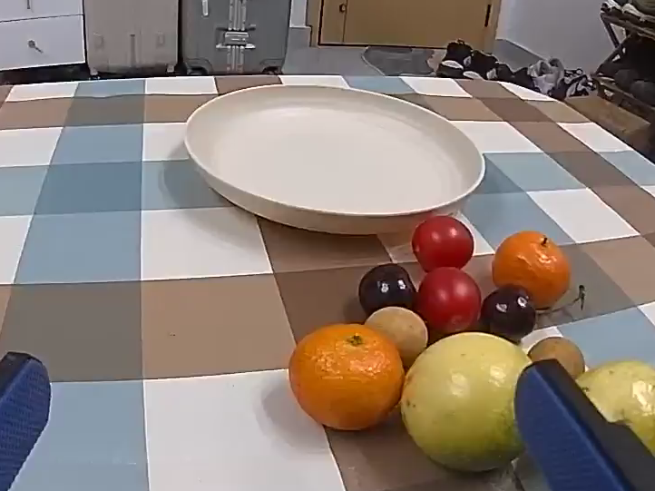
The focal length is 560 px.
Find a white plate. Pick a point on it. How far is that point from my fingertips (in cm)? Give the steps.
Where the fingertips would meet: at (278, 341), depth: about 13.1 cm
White plate: at (313, 158), depth: about 38.6 cm
Forward = object depth - fingertip depth = 38.6 - 13.1 = 25.5 cm
Right of the fingertips: about 2.3 cm
Down from the fingertips: about -6.1 cm
Straight-line distance = sqrt(forward^2 + right^2 + down^2) = sqrt(25.5^2 + 2.3^2 + (-6.1)^2) = 26.3 cm
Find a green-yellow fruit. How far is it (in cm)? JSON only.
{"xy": [459, 387], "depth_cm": 16.5}
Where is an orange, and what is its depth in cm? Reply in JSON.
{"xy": [348, 375], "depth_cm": 18.3}
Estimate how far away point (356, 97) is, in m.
0.44
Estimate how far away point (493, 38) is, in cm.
247.1
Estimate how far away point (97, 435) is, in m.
0.18
